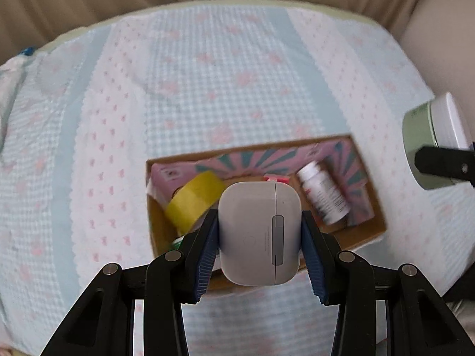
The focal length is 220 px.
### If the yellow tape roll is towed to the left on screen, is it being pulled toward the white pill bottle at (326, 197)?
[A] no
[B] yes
A

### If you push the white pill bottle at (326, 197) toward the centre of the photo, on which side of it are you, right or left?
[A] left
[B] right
B

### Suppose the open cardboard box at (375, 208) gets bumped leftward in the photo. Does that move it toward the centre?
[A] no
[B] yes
B

